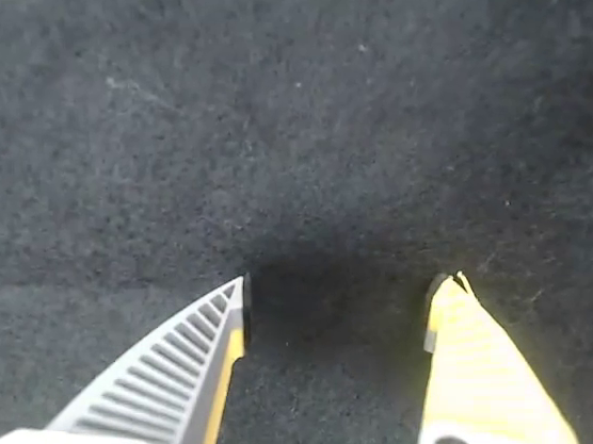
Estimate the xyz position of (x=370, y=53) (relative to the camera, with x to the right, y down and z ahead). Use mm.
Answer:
(15, -35, 101)

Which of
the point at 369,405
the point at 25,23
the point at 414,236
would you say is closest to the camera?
the point at 25,23

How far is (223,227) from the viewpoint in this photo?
0.12 metres

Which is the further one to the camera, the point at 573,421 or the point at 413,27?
the point at 573,421

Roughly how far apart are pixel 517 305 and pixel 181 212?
8.8cm

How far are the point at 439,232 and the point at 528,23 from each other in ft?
0.16

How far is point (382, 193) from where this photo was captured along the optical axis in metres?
0.11

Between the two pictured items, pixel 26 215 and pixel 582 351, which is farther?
pixel 582 351

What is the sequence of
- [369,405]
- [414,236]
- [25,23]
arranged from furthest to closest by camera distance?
[369,405], [414,236], [25,23]

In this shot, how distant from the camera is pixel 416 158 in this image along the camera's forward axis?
0.362 feet

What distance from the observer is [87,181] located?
0.11 meters

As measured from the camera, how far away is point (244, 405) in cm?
13.7

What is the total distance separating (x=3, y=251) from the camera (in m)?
0.12

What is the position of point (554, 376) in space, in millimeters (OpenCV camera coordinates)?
(70, 42, 137)

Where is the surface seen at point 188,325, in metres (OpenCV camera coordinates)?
(-0.023, 0.022, 0.102)

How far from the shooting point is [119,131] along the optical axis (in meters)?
0.10

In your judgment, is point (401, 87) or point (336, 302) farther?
point (336, 302)

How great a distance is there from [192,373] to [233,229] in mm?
36

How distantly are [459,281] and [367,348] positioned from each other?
3.0 centimetres

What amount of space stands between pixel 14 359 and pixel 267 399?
0.07 metres

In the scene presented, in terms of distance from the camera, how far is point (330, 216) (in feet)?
0.38

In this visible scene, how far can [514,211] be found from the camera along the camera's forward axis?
11.6 cm
